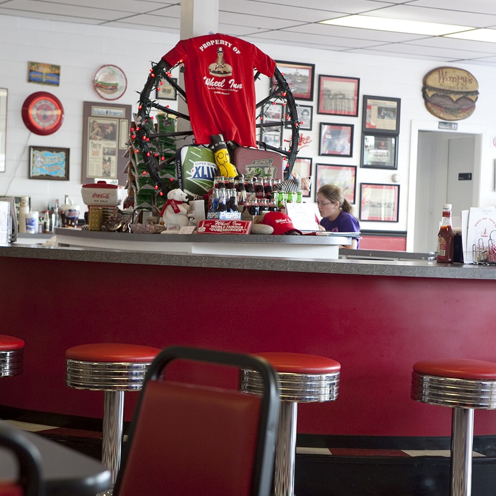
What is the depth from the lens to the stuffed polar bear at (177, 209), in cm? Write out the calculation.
Edge pixels: (176, 188), (176, 230)
Physical span across the view ≈ 21.6 cm
Apparent span = 230 - 188 = 42 px
Focal length ≈ 860 px
Distance = focal length × physical span / apparent span = 860 × 21.6 / 42 = 442.3 cm
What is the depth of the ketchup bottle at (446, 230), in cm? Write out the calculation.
Edge pixels: (445, 204), (445, 262)
Physical span across the view ≈ 27.1 cm
Apparent span = 262 - 204 = 58 px
Distance = focal length × physical span / apparent span = 860 × 27.1 / 58 = 401.8 cm
